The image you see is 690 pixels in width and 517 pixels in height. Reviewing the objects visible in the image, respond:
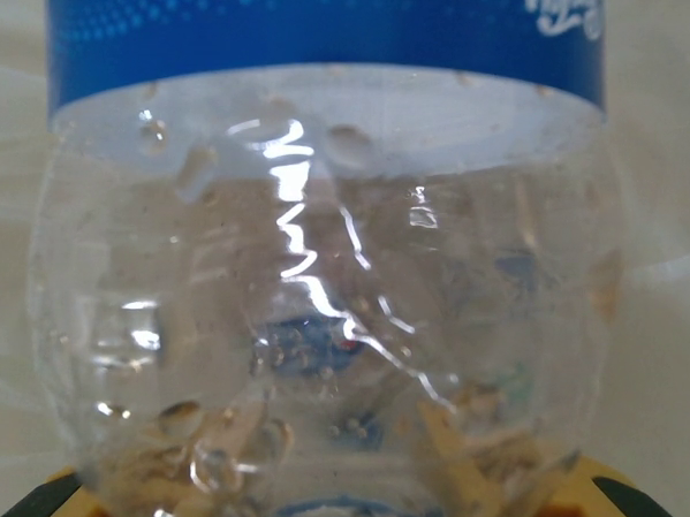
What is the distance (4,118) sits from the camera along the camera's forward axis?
0.130 metres

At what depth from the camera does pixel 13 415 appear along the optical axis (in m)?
0.131

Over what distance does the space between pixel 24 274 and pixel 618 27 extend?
0.708ft

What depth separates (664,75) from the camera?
0.499 feet

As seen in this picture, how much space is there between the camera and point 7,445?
0.128 meters

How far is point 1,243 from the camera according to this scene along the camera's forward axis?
13.9 centimetres

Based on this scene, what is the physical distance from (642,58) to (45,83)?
0.194m

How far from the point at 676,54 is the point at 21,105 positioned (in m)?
0.202

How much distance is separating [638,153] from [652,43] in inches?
1.79

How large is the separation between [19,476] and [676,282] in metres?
0.231

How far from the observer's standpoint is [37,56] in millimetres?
131

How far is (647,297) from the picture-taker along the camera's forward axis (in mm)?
185

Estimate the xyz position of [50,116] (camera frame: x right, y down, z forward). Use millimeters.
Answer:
(-92, -44, 140)

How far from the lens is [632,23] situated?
148mm

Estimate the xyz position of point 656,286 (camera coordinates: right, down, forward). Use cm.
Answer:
(12.5, 1.1, 18.3)

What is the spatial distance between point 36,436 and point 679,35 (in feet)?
0.750

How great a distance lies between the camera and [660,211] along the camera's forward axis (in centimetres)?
17.6

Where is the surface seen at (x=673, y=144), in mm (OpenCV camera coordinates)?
(116, -40, 161)
